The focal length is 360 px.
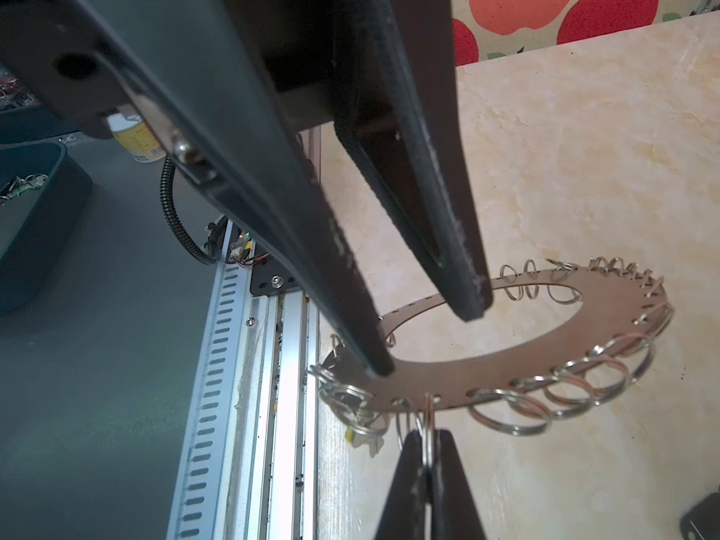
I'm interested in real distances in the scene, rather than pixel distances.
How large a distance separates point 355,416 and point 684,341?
36.8 cm

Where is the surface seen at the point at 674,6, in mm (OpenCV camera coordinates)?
(581, -459, 547)

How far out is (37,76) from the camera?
8.1 cm

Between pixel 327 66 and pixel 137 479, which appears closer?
pixel 327 66

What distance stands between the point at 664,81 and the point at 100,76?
662 mm

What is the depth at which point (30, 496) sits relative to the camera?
0.43 meters

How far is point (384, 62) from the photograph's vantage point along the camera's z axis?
6.5 centimetres

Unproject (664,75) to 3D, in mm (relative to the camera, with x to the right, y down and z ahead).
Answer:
(459, -275, 456)

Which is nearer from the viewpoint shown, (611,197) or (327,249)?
(327,249)

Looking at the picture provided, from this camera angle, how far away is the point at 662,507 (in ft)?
0.85

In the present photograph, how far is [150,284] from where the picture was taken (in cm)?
51.9

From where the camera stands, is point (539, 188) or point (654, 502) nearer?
point (654, 502)

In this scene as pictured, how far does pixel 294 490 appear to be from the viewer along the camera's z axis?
0.36 metres

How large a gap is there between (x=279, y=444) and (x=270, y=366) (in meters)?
0.07

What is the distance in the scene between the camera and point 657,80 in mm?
455

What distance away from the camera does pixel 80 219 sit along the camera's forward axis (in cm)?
61.2

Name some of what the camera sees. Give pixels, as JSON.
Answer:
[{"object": "rim ring", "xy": [428, 411]}]

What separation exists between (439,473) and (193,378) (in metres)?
0.41
